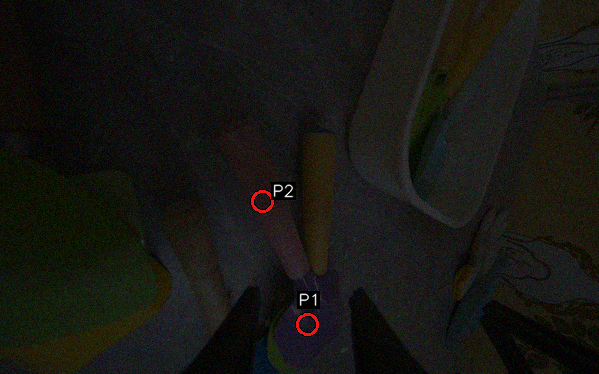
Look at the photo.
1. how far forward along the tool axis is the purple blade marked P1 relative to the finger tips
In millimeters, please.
approx. 32 millimeters
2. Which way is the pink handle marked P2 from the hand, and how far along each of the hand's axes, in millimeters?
22 millimeters to the left, 22 millimeters up and 44 millimeters forward
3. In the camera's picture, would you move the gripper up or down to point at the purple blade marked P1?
down
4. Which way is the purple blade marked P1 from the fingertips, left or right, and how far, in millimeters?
6 millimeters to the right
